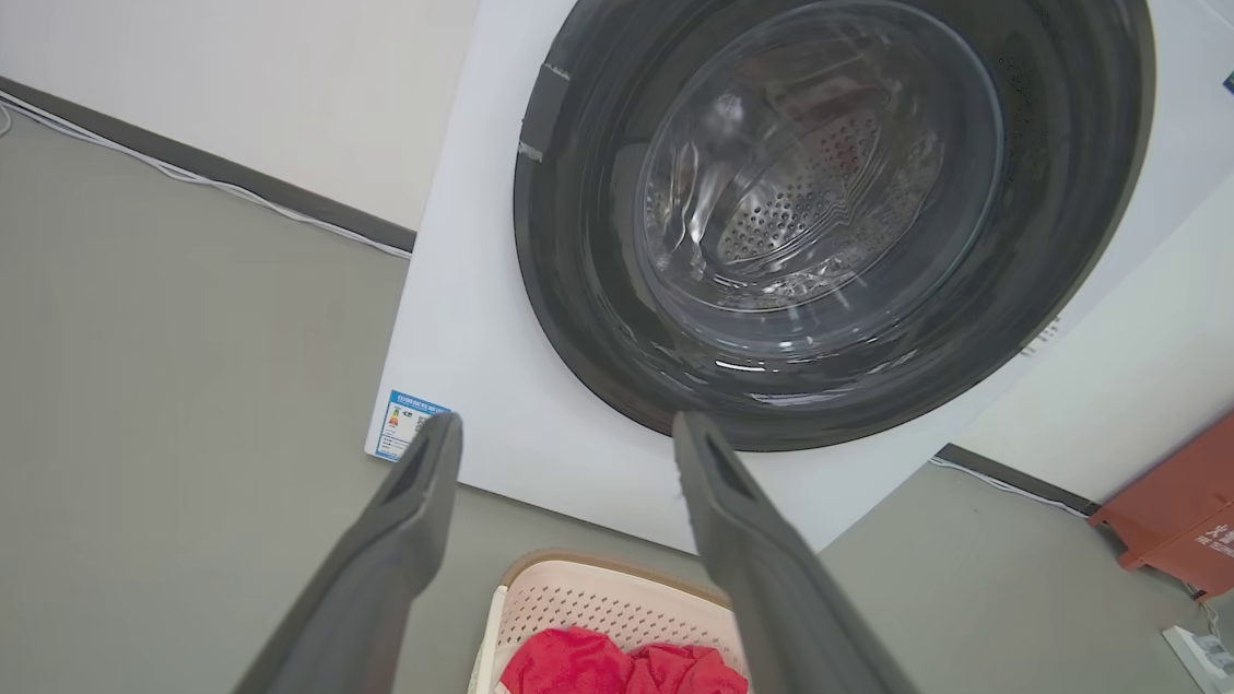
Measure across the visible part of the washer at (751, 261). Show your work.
Physical size ~ 66.8 cm
Opposite edges: (413, 261), (1140, 261)
Size in pixels = 1140 - 413 = 727 px
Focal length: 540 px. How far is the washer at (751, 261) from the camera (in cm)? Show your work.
Depth = focal length * physical size / size in pixels = 540 * 66.8 / 727 = 49.6 cm
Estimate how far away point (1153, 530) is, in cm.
141.0
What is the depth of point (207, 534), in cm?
55.3
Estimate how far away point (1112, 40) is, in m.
0.348
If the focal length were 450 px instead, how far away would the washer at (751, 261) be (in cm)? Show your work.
Depth = focal length * physical size / size in pixels = 450 * 66.8 / 727 = 41.3 cm
